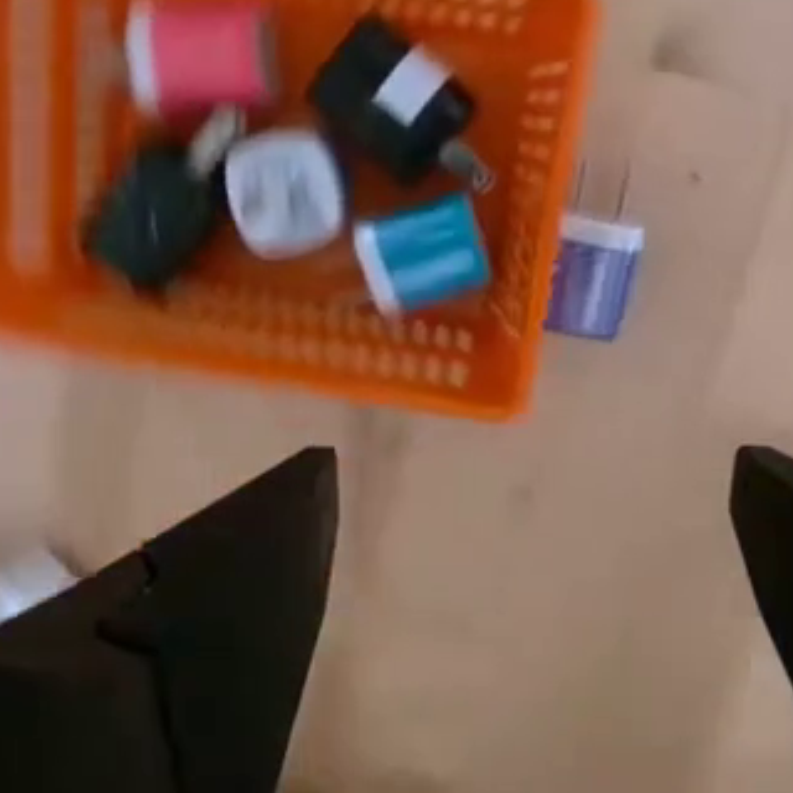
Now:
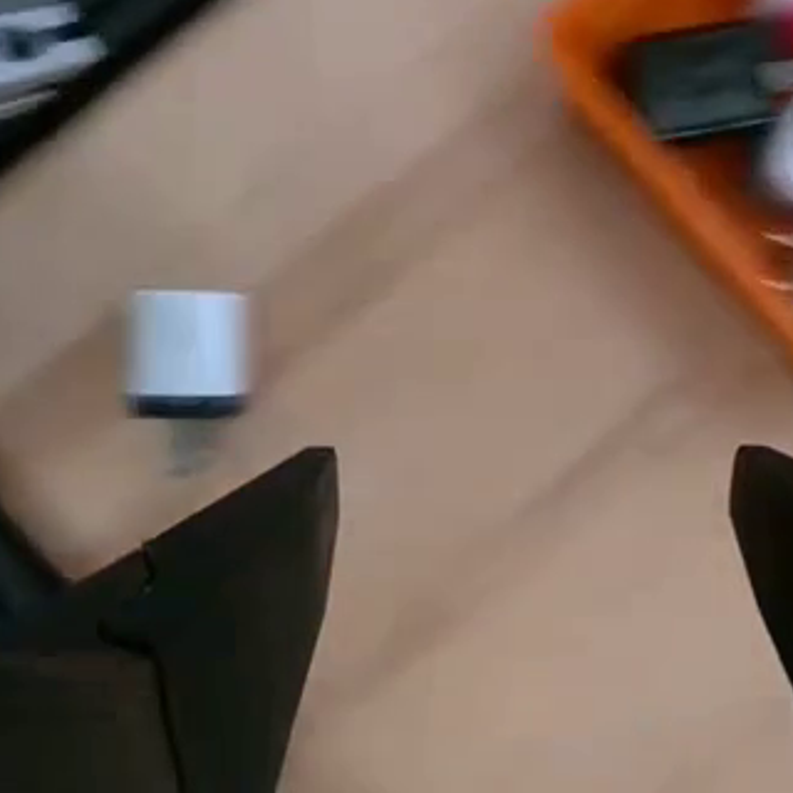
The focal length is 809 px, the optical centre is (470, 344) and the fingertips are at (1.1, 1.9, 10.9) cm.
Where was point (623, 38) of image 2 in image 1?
[76, 240]
